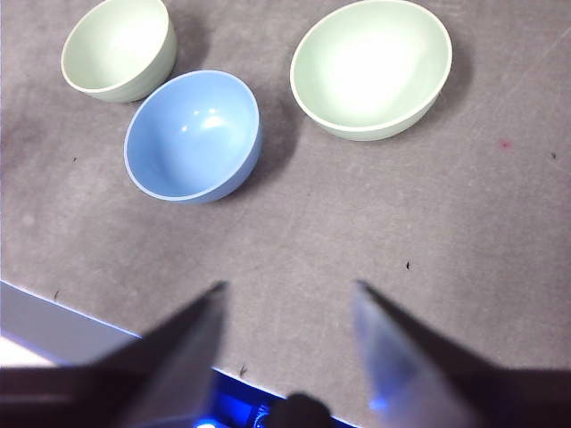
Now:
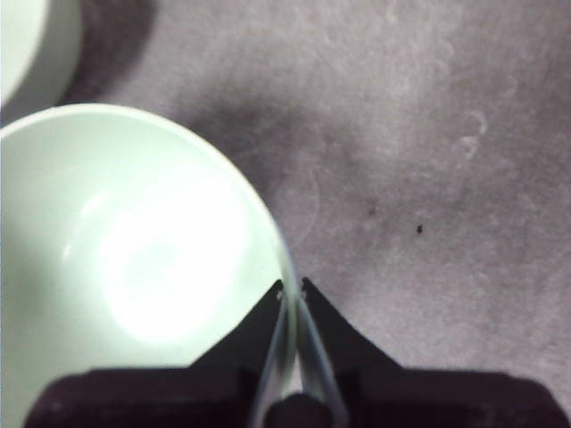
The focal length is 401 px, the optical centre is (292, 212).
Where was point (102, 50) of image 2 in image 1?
[181, 64]
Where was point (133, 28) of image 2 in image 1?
[196, 53]
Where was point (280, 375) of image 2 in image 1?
on the gripper
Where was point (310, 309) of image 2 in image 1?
on the gripper
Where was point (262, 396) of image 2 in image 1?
on the gripper
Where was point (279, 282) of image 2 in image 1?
on the gripper
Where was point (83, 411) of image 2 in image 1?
on the gripper
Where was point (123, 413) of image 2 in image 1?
on the gripper
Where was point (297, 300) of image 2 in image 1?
on the gripper
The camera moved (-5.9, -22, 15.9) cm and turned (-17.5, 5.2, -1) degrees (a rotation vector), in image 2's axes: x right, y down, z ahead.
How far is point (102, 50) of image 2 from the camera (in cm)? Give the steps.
Same point in image 1: (181, 64)
Lens distortion: small
With the camera's turn undone = (181, 64) rotated by (17.5, -5.2, 1) degrees = (119, -110)
Disparity in y = -110 - 50 = -160 px
Pixels from centre = -110 - 212 = -322 px
Depth = (focal length × move down - pixels from centre × move ahead) / disparity = (401 × (-22) - (-322) × 15.9) / (-160) = (-8822 - (-5119.8)) / (-160) = -3702.2 / (-160) = 23.1 cm
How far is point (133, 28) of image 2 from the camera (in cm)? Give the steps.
Same point in image 1: (196, 53)
Lens distortion: small
With the camera's turn undone = (196, 53) rotated by (17.5, -5.2, 1) degrees = (137, -125)
Disparity in y = -125 - 28 = -153 px
Pixels from centre = -125 - 212 = -337 px
Depth = (focal length × move down - pixels from centre × move ahead) / disparity = (401 × (-22) - (-337) × 15.9) / (-153) = (-8822 - (-5358.3)) / (-153) = -3463.7 / (-153) = 22.6 cm
